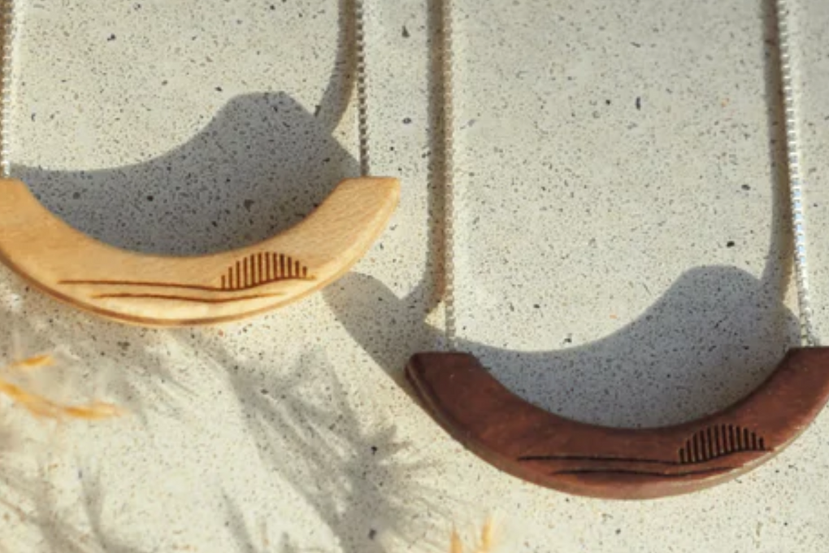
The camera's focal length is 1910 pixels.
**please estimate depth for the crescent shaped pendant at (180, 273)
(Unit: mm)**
The camera is 258 millimeters from the crescent shaped pendant at (180, 273).

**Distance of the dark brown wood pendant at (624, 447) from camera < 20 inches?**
yes

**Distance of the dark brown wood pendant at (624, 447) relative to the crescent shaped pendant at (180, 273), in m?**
It comes to 0.065 meters.

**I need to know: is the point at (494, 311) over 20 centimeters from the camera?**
yes

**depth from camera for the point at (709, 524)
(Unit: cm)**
The depth is 26.4 centimeters.

